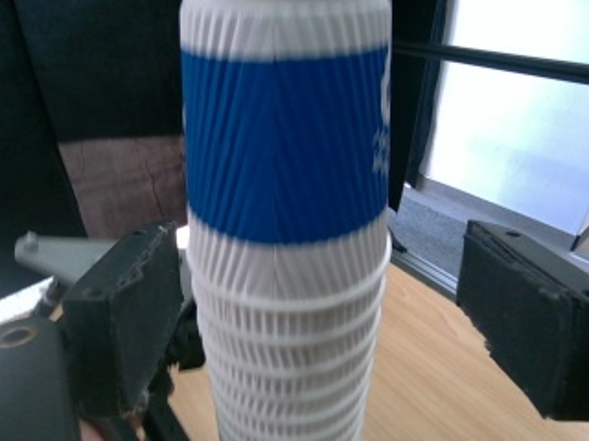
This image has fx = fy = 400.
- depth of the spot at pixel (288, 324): 13 cm
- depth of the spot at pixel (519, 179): 166 cm
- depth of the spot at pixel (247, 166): 11 cm
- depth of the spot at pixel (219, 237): 12 cm
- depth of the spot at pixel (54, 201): 118 cm
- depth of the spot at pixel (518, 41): 145 cm
